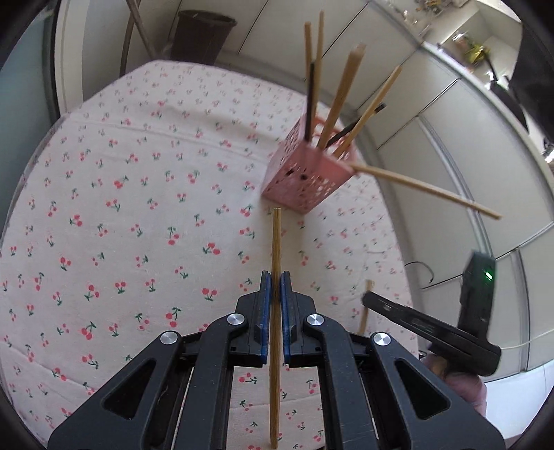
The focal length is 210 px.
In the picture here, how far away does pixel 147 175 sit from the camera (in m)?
0.20

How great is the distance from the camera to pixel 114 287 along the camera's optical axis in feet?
0.47

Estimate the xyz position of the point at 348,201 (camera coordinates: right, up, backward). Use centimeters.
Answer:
(12.4, 4.3, -35.2)

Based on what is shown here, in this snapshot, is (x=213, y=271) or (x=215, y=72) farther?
(x=215, y=72)

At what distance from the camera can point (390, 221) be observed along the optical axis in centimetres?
40.0

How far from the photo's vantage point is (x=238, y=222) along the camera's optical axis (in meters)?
0.24

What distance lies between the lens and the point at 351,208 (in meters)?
0.35

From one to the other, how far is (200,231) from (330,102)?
1290 mm

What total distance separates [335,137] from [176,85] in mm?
286

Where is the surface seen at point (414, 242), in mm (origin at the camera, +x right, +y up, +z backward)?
(570, -68, -750)

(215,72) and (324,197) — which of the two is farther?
(215,72)

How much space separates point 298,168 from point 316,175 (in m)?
0.02

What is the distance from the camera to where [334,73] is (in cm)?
94.8

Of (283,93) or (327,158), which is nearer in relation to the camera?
(327,158)

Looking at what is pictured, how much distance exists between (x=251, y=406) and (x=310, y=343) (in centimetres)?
16.2

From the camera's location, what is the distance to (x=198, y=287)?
18.5 cm

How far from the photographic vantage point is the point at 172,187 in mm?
214
